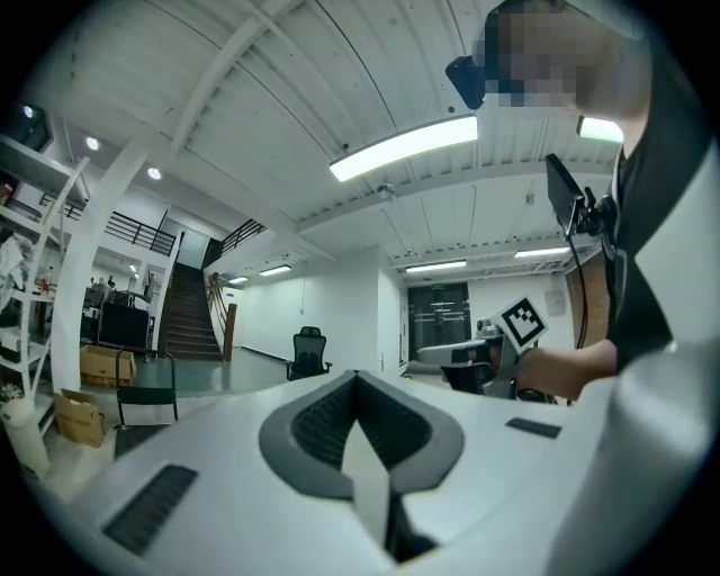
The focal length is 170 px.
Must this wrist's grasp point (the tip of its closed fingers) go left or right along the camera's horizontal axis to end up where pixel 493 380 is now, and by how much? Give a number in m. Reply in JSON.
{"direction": "right", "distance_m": 0.184}

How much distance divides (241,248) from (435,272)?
16.872 feet

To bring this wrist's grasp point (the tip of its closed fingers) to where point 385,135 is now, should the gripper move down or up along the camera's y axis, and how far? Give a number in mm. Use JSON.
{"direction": "up", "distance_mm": 1465}

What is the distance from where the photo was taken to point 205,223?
5956 millimetres

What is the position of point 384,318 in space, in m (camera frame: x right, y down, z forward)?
(0.520, 0.613, 3.233)

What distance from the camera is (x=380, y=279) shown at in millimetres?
3270

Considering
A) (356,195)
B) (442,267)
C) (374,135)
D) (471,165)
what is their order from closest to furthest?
(374,135) < (471,165) < (356,195) < (442,267)

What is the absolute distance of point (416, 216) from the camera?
240.7cm

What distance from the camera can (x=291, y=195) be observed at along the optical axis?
2055mm

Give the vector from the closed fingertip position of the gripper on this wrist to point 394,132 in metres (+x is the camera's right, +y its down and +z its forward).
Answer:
(0.330, -1.472, 1.103)

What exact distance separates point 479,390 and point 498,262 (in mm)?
4665

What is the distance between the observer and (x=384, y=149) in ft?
3.455

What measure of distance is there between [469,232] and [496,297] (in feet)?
9.128

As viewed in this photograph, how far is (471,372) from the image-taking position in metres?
0.210

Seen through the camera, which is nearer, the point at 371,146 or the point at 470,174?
the point at 371,146

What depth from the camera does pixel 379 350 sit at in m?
2.933

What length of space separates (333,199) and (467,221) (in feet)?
6.921

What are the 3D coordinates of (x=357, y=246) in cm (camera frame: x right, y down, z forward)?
(-0.2, -83.2, 342.7)

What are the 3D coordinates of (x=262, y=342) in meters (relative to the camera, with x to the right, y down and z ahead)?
(-2.723, 1.594, 4.409)

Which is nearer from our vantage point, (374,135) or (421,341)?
(374,135)

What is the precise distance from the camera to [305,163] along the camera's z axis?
5.197 ft

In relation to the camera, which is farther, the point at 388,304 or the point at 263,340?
the point at 263,340

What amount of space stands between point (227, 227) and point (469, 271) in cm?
934.7

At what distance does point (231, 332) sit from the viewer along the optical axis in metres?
3.161

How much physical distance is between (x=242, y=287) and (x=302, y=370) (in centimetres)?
494.8

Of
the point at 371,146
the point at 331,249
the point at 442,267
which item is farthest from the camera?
the point at 331,249

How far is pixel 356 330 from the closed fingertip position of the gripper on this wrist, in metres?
3.083
